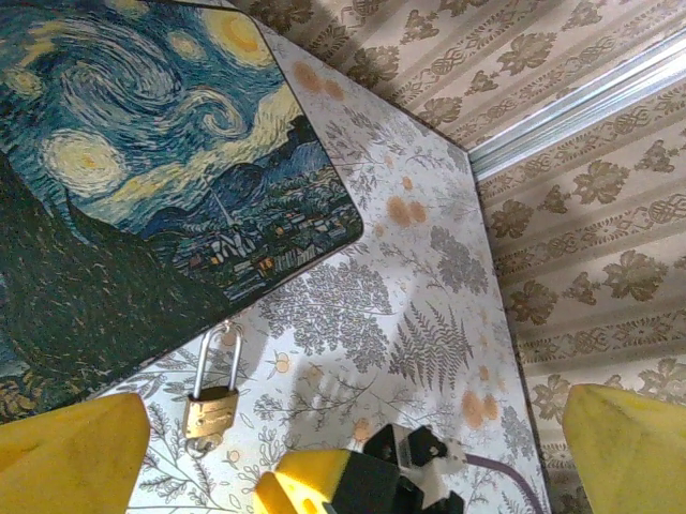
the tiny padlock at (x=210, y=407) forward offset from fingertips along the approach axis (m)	0.11
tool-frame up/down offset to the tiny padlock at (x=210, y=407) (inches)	down 4
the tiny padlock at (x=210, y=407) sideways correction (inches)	left 3
